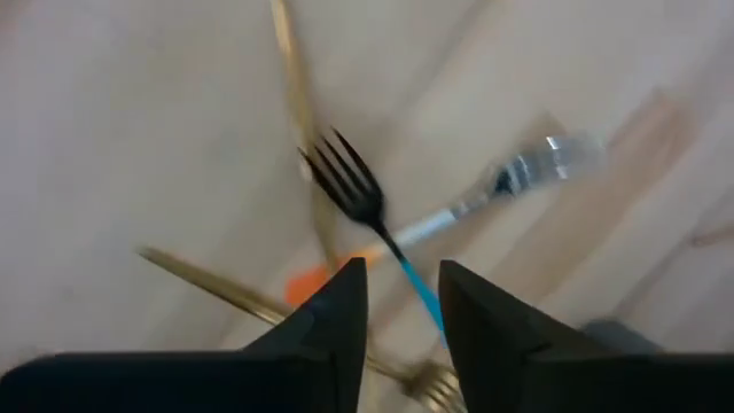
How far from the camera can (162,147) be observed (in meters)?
0.162

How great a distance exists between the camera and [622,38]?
0.592 ft

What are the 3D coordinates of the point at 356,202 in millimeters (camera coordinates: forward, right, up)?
(182, -7, 4)

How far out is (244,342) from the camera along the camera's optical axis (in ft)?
0.647

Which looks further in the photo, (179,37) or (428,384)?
(428,384)

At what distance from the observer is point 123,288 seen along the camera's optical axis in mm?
178

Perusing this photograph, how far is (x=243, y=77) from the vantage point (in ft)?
0.522

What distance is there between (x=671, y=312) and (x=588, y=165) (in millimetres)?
127

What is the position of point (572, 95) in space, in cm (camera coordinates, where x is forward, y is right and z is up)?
(18.5, 10.2, 5.8)

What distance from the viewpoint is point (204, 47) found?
0.153 m

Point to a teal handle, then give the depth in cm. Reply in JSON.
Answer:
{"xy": [422, 289], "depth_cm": 20.4}

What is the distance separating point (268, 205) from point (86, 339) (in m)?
0.114

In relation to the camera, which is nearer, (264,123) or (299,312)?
(299,312)

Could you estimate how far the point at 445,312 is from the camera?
96mm

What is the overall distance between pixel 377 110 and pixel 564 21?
0.322 feet

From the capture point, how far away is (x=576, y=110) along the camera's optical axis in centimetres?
18.8

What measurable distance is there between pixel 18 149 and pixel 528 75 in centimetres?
22.8

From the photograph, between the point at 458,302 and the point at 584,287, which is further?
the point at 584,287
